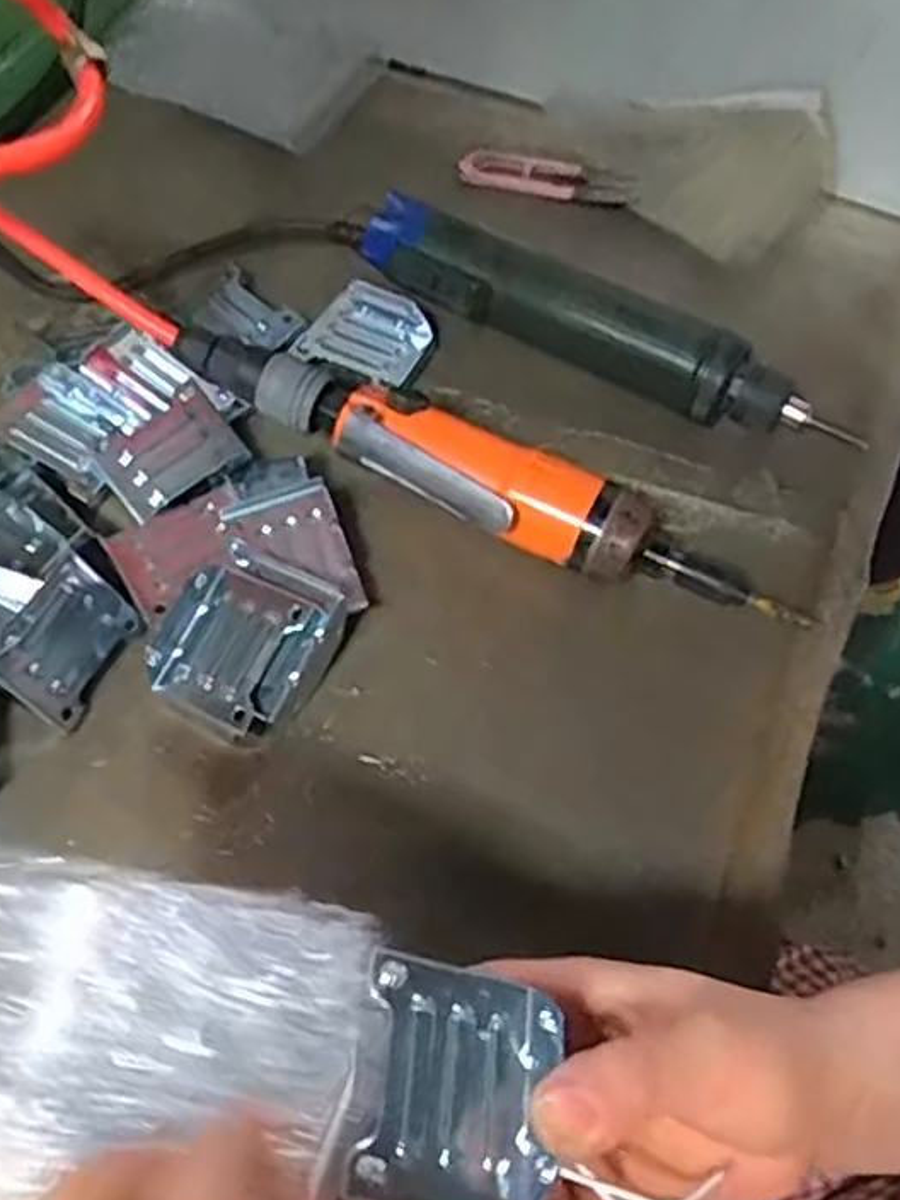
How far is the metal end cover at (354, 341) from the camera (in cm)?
50.4
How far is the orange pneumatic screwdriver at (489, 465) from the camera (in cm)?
45.0
